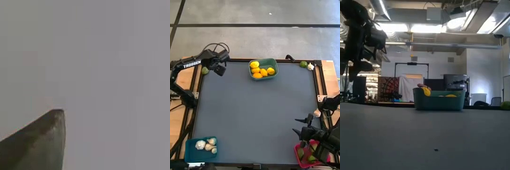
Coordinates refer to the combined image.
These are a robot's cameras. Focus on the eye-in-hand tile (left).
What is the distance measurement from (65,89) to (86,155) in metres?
0.07

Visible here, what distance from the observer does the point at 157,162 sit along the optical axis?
30.2 cm

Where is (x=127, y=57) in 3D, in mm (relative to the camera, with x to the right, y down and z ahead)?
(49, -32, 350)

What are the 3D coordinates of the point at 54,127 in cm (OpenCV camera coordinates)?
(-0.8, 1.2, 8.7)

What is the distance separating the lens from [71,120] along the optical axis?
11.48 inches

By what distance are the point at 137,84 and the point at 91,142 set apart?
0.294 feet

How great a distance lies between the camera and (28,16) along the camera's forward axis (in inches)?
12.94

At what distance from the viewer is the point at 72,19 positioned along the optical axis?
348mm

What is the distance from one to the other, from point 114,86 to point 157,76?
0.197ft

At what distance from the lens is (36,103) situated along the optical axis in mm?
288

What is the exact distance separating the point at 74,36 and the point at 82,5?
0.05 meters

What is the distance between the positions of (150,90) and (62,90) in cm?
10.2

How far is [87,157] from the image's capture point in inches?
11.06

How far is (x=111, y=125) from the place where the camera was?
30.3 cm

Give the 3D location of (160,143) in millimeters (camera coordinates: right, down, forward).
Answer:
(79, 60, 313)

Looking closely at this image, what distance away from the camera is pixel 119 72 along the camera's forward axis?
1.103ft

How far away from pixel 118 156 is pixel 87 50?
11.8 cm

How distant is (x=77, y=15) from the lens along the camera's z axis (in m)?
0.35
